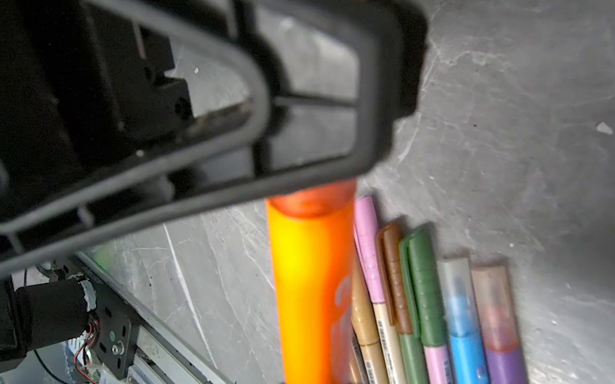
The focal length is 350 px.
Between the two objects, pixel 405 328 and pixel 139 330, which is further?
pixel 139 330

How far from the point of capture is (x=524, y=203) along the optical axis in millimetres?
169

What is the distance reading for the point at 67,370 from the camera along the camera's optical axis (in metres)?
0.45

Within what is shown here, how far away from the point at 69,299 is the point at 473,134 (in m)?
0.42

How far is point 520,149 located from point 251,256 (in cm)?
19.1

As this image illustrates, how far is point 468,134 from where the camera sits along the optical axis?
184 mm

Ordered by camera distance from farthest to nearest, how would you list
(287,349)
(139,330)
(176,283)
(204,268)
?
(139,330), (176,283), (204,268), (287,349)

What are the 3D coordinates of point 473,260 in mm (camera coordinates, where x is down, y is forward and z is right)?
(34, 184, 88)

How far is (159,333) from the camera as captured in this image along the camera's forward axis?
0.35 metres

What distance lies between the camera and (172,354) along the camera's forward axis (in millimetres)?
334

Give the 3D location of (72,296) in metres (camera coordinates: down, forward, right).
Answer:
(0.108, 0.390, -0.258)

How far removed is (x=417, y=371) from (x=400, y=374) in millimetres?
11

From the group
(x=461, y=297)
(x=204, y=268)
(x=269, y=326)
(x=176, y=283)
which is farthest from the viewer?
(x=176, y=283)

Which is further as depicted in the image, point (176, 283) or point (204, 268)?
point (176, 283)

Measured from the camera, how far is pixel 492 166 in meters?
0.18

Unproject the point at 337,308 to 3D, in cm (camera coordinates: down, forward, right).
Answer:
(2.1, 6.7, 0.6)

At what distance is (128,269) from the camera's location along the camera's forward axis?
1.253 ft

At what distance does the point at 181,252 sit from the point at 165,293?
4.7 centimetres

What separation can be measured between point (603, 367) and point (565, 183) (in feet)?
0.26

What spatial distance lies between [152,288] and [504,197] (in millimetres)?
323

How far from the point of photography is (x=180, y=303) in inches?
12.95

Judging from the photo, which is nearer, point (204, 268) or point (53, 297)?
point (204, 268)

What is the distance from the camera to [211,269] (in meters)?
0.30
